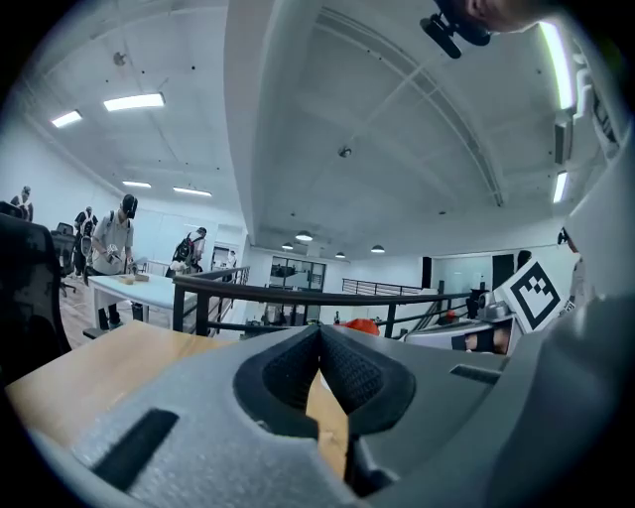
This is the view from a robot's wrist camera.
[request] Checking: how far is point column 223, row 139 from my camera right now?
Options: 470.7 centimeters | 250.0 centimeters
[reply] 250.0 centimeters
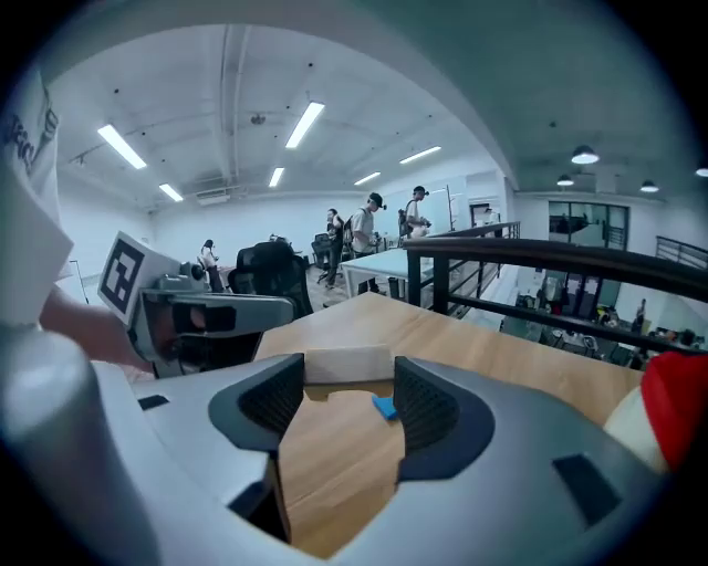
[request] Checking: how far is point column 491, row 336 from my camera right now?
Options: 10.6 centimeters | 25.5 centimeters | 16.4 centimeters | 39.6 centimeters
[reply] 39.6 centimeters
